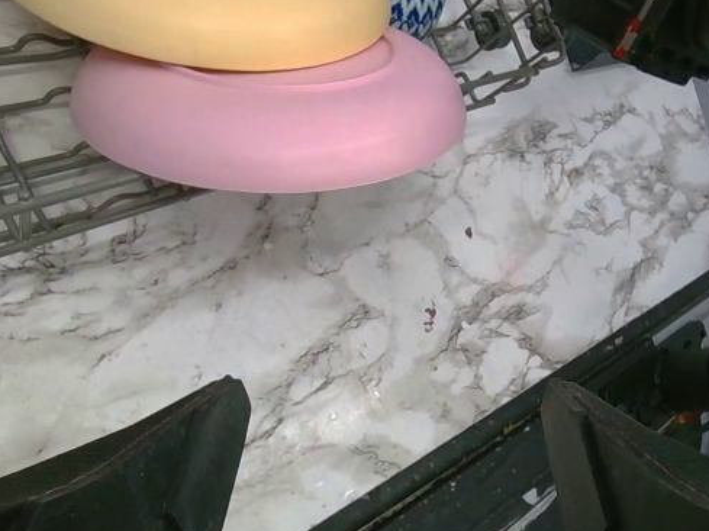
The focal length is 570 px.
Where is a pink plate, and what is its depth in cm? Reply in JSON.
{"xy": [364, 119], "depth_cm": 24.2}
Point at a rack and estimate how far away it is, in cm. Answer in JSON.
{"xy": [19, 200], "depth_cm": 28.4}
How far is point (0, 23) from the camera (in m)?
0.293
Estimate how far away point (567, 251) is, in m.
0.533
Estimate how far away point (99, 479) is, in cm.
8.2
